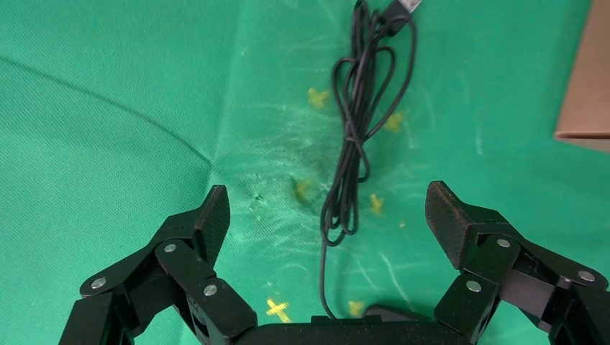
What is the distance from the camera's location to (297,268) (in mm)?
219

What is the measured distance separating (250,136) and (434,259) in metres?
0.167

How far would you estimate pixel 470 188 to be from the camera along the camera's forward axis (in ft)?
0.780

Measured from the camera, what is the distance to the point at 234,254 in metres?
0.207

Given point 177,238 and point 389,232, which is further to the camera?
point 389,232

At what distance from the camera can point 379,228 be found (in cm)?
22.7

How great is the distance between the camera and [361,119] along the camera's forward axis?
7.89 inches

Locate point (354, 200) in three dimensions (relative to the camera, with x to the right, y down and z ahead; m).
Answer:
(0.031, 0.016, 0.205)

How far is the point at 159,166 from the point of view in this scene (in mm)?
189

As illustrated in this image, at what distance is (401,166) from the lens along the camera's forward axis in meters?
0.223

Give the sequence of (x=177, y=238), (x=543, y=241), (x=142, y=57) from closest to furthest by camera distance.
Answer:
(x=177, y=238) < (x=142, y=57) < (x=543, y=241)

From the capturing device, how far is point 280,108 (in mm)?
199

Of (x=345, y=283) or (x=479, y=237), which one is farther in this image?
(x=345, y=283)

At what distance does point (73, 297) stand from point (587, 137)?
365 mm

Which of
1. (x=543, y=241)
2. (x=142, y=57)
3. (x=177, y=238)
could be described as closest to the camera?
(x=177, y=238)

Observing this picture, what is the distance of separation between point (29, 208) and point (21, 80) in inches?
2.80

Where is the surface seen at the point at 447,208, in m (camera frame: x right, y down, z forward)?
(0.057, 0.013, 0.128)

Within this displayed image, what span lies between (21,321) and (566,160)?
400mm

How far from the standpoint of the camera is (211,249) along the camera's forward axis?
0.119m

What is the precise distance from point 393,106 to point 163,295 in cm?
17.8

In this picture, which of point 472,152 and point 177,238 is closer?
point 177,238

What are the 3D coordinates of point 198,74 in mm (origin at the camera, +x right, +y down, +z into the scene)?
(-65, -61, 186)

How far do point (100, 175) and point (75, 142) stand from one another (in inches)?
0.87
